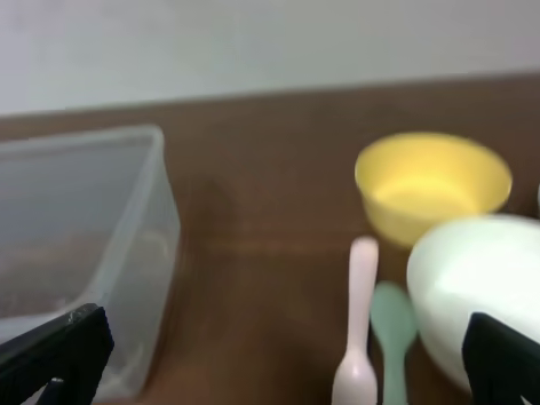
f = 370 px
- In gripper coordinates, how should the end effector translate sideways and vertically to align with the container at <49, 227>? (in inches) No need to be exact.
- 9 inches left / 4 inches down.
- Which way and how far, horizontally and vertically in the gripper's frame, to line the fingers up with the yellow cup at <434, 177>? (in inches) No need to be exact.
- 6 inches right / 2 inches down.
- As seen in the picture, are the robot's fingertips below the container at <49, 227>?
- Yes.
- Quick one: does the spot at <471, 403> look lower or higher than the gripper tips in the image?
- Lower.
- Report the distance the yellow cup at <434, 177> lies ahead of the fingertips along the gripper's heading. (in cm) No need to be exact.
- 26 centimeters.
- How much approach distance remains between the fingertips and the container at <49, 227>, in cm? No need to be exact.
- 24 centimeters.
